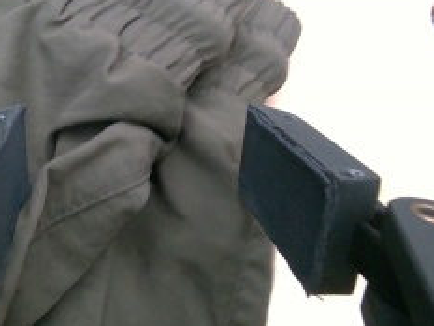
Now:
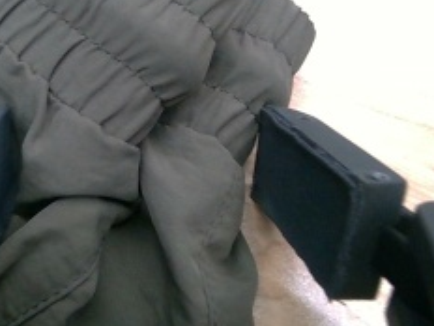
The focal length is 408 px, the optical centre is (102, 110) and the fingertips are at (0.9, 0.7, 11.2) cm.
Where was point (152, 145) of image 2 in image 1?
[189, 100]
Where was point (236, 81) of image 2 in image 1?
[248, 58]
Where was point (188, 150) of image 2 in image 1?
[218, 104]
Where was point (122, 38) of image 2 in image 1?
[174, 14]
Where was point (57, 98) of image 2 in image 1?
[125, 50]
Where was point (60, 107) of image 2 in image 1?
[129, 56]
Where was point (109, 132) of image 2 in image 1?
[169, 75]
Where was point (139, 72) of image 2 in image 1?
[188, 37]
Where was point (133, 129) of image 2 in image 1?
[184, 77]
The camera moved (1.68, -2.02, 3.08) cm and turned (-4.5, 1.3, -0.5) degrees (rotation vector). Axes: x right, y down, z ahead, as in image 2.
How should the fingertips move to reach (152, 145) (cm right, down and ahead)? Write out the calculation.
Match in image 1: (189, 100)
Lens distortion: small
With the camera's turn undone = (189, 100) rotated by (4.5, -1.3, 0.5) degrees = (180, 69)
Disparity in y = 69 − 145 = -76 px
Pixels from centre = 69 − 110 = -41 px
Depth = (focal length × move down − pixels from centre × move ahead) ÷ disparity = (408 × (-2.02) − (-41) × 3.08) ÷ (-76) = (-824.16 − (-126.28)) ÷ (-76) = -697.88 ÷ (-76) = 9.2 cm
Right of the camera = (x − centre x) × depth ÷ focal length = (152 − 102) × 9.2 ÷ 408 = 1.1 cm
Down from the camera = (y − centre y) × depth ÷ focal length = (145 − 110) × 9.2 ÷ 408 = 0.8 cm
From the fingertips = (right, down, depth) − fingertips = (1.1, 0.8, 9.2) − (0.9, 0.7, 11.2) = (0.2, 0.1, -2.0) cm
Between the fingers? yes
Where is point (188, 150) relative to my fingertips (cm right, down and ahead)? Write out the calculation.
Match in image 1: (218, 104)
Lens distortion: small
With the camera's turn undone = (218, 104) rotated by (4.5, -1.3, 0.5) degrees = (209, 73)
Disparity in y = 73 − 150 = -77 px
Pixels from centre = 73 − 110 = -37 px
Depth = (focal length × move down − pixels from centre × move ahead) ÷ disparity = (408 × (-2.02) − (-37) × 3.08) ÷ (-77) = (-824.16 − (-113.96)) ÷ (-77) = -710.2 ÷ (-77) = 9.2 cm
Right of the camera = (x − centre x) × depth ÷ focal length = (188 − 102) × 9.2 ÷ 408 = 1.9 cm
Down from the camera = (y − centre y) × depth ÷ focal length = (150 − 110) × 9.2 ÷ 408 = 0.9 cm
From the fingertips = (right, down, depth) − fingertips = (1.9, 0.9, 9.2) − (0.9, 0.7, 11.2) = (1.0, 0.2, -2.0) cm
Between the fingers? yes
